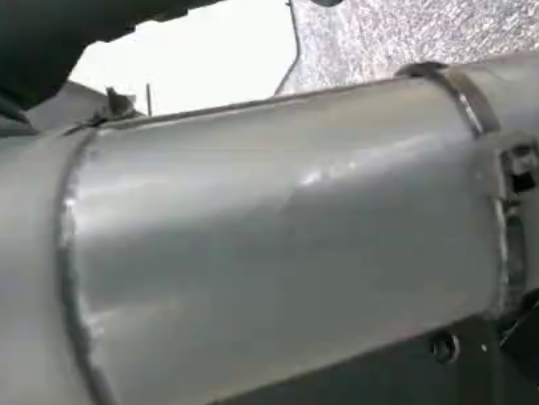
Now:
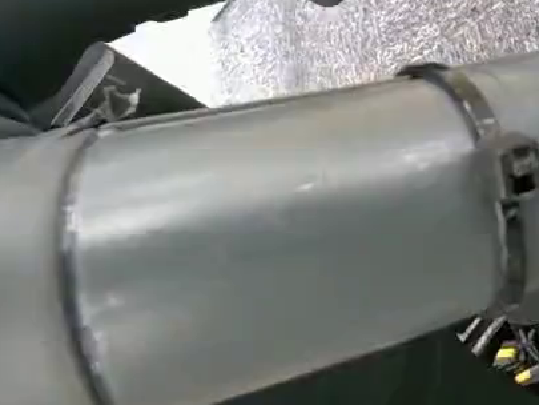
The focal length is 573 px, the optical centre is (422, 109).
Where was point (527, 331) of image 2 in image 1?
out of view
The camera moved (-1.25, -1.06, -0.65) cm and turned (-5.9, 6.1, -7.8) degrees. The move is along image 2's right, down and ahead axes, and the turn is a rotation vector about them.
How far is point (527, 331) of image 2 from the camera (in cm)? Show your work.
In image 1: out of view, so can't triangulate
Depth ≈ 33.6 cm
